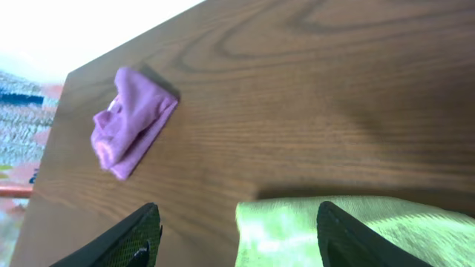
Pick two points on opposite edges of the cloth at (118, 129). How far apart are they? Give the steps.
Actual span ~ 13.2 cm
Endpoints: (99, 159), (151, 81)
Span in the image = sqrt((151 - 99)**2 + (159 - 81)**2) = 94 px
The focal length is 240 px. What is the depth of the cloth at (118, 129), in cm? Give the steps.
Depth = focal length * actual span / span in the image = 240 * 13.2 / 94 = 33.7 cm
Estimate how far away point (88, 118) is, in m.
0.525
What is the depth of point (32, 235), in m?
0.546
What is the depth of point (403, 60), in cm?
18.9
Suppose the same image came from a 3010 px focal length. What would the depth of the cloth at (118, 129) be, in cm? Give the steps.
Depth = focal length * actual span / span in the image = 3010 * 13.2 / 94 = 422.7 cm
